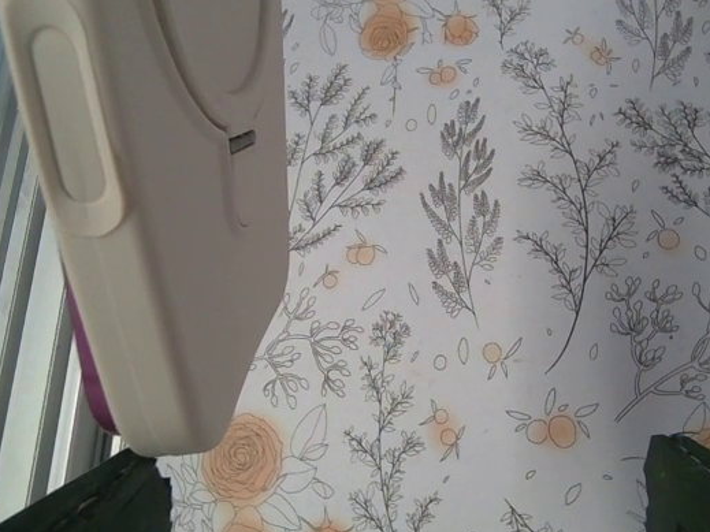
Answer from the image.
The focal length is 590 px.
<question>Gripper vs the phone case at pixel (140, 17) in the camera picture: move up or move down to point straight at it? Answer in a sentence.</question>
<answer>In image space, the end effector points at the phone case at pixel (140, 17) after moving up.</answer>
<question>lateral delta fingertips to the phone case at pixel (140, 17)
I need it in inches. Answer in a sentence.</question>
<answer>Centering the tool tip on the phone case at pixel (140, 17) calls for a sideways translation of 1.3 in to the left.</answer>
